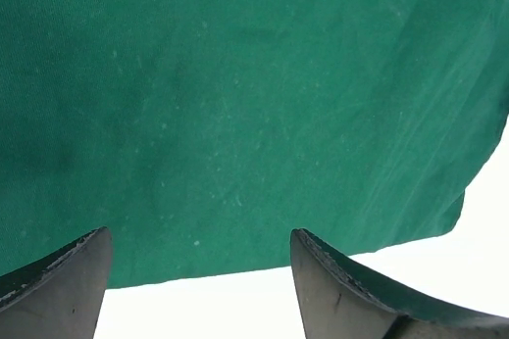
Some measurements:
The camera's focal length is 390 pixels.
> my fingertips and the green cloth located at (200, 103): how far apart?
8cm
